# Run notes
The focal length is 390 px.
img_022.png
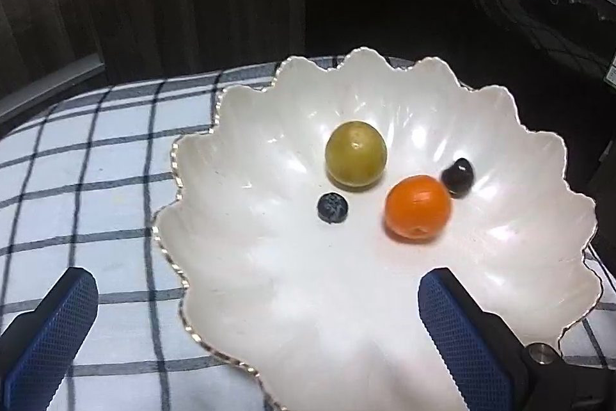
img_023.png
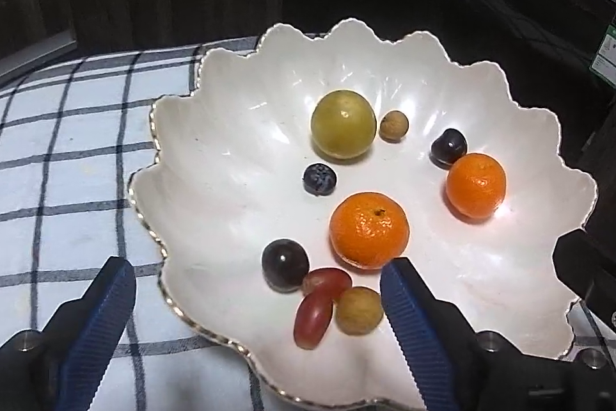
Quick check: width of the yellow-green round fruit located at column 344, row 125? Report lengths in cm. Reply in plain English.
I'd estimate 4.8 cm.
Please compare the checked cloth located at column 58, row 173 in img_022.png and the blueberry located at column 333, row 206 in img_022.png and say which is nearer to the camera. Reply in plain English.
The blueberry is closer.
